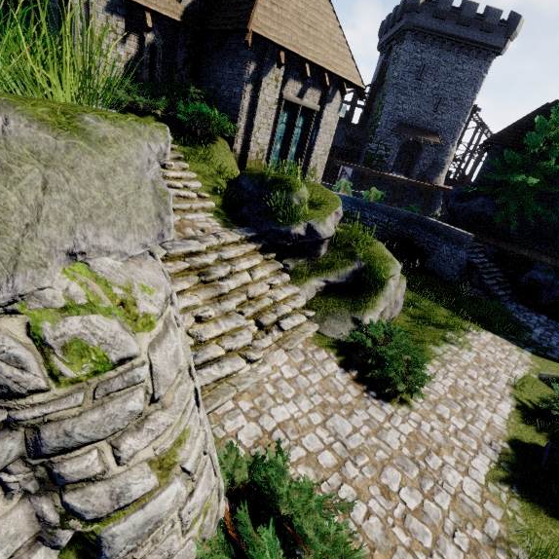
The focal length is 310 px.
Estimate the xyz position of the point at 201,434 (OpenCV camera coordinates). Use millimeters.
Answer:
(-675, 1323, 2686)

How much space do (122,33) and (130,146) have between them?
11522 millimetres

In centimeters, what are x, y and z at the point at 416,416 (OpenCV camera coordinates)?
(288, 289, 683)

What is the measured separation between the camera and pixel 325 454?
17.2ft

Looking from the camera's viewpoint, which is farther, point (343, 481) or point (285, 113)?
point (285, 113)

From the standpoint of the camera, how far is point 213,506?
9.85ft

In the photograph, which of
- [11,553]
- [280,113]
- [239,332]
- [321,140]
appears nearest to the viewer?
[11,553]

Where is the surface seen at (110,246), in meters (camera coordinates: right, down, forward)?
(-0.95, -0.18, 1.70)

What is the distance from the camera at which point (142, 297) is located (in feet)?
6.01

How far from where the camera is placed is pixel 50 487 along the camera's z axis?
1734 mm

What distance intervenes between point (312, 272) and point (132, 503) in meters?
7.15

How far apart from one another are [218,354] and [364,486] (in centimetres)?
310

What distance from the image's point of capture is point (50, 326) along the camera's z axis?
144 cm

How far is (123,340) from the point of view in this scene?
1.70 metres

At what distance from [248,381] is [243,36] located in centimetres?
1112

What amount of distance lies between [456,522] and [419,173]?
40.0 m

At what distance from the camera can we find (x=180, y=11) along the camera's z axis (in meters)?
10.5

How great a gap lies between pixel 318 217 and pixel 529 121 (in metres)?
23.2

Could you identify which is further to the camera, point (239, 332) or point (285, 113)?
point (285, 113)

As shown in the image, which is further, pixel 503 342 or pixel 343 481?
pixel 503 342

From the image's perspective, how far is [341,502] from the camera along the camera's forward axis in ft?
15.1

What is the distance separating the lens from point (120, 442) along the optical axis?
1.86 m

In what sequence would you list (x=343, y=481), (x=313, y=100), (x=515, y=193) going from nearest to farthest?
(x=343, y=481)
(x=313, y=100)
(x=515, y=193)
